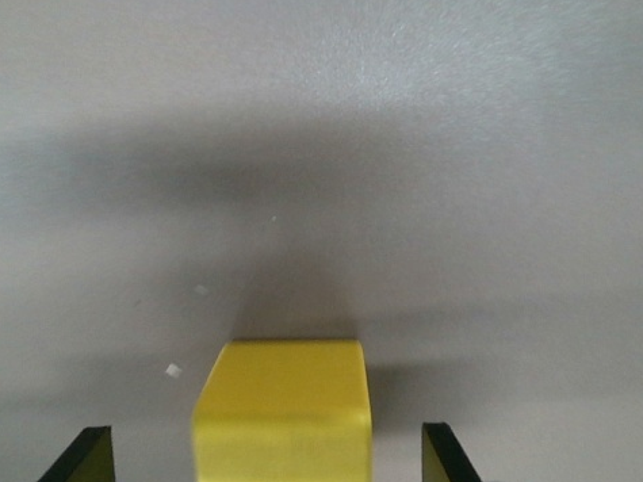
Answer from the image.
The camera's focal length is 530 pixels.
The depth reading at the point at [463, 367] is 8 inches.
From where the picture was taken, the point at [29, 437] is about 8 inches away.
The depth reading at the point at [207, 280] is 7 inches.
